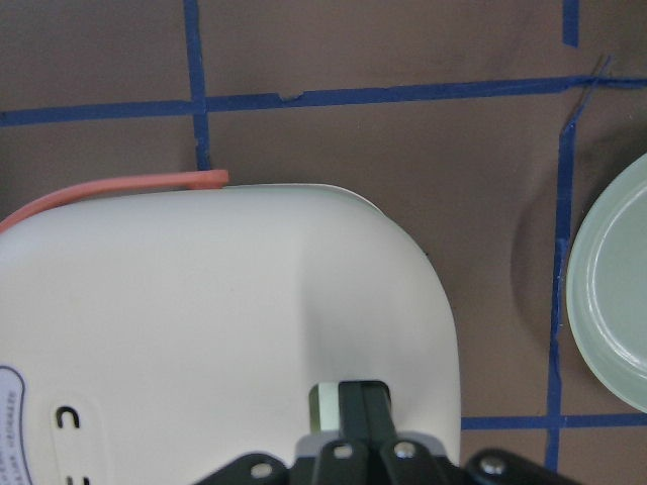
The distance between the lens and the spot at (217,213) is 7 inches.
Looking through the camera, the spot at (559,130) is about 12 inches away.
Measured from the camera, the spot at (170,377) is 7 inches away.
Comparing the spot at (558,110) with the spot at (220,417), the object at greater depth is the spot at (558,110).
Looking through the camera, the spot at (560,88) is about 12 inches away.
